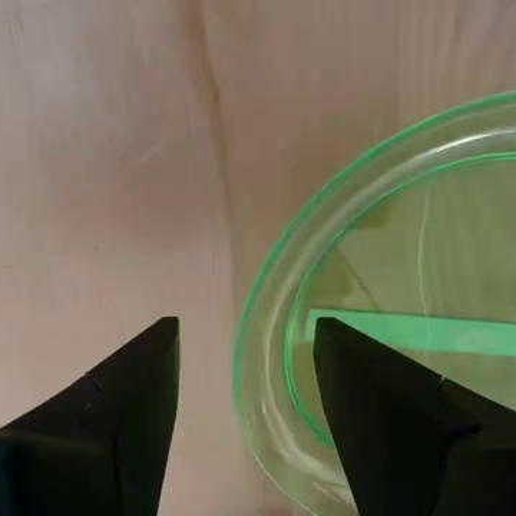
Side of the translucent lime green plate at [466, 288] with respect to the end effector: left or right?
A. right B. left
A.

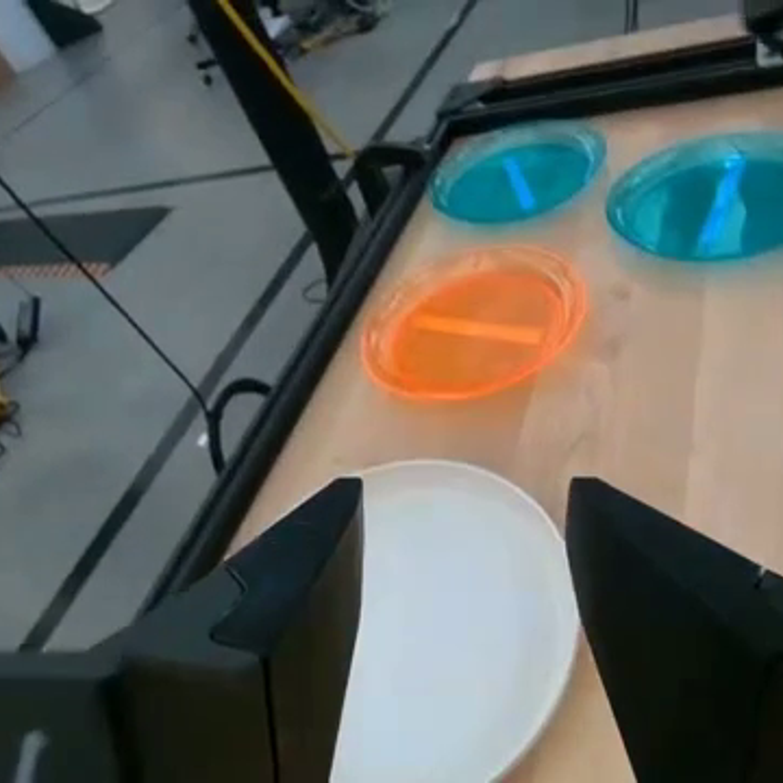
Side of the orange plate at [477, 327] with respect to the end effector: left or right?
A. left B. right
B.

